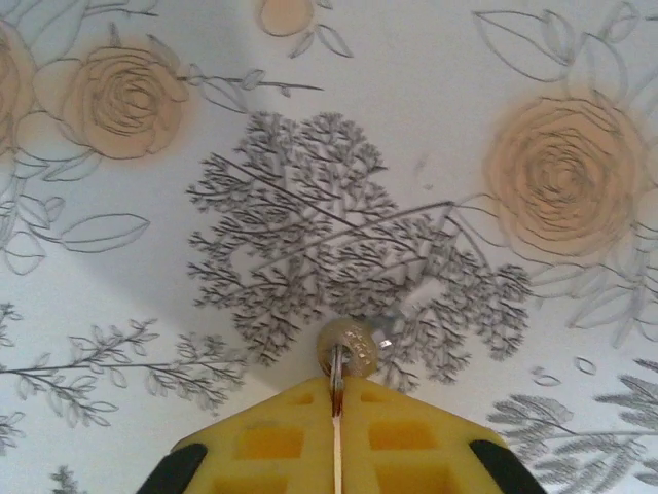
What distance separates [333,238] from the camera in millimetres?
95

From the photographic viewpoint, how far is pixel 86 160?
0.09 meters

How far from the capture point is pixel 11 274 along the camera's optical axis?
0.302 feet

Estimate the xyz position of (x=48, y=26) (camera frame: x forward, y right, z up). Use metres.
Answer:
(0.091, -0.065, 0.051)

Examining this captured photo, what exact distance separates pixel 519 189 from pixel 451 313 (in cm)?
3.4

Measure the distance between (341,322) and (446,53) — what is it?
0.226 ft

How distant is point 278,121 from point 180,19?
0.03m

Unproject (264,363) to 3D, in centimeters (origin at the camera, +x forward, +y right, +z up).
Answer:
(9.5, -1.6, -2.8)

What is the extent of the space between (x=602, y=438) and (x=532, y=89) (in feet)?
0.29

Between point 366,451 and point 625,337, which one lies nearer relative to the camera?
point 366,451

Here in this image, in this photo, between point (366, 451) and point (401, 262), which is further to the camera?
point (401, 262)

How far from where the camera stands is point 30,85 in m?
0.09

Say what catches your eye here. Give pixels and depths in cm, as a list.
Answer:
- small round-headed metal key (348,347): 9.3 cm
- floral table (432,62): 9.5 cm

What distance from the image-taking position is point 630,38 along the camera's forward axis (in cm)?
9.7

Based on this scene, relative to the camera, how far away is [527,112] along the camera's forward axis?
0.10 metres

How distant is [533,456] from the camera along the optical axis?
98mm

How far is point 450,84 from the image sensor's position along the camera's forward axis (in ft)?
0.31
